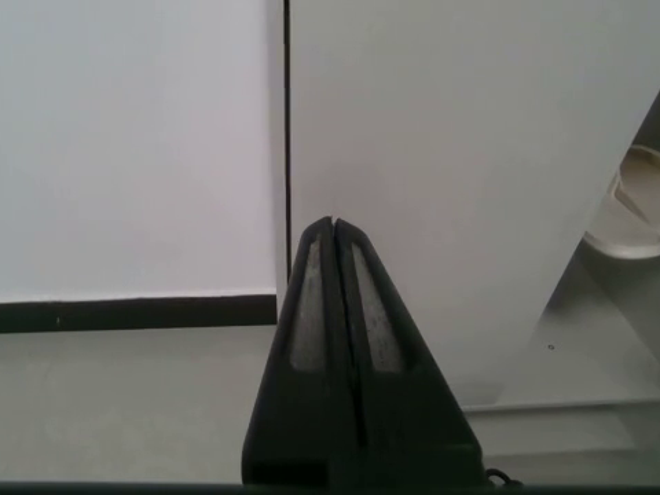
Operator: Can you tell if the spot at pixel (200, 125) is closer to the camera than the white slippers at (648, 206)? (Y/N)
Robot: N
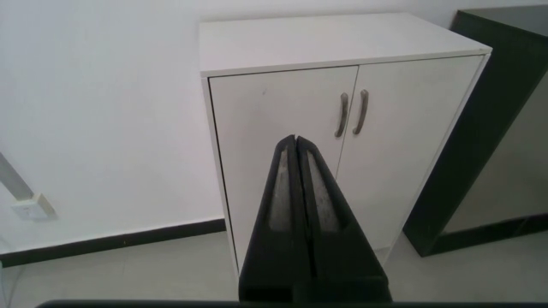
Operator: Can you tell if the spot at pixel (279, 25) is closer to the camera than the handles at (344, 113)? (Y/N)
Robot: N
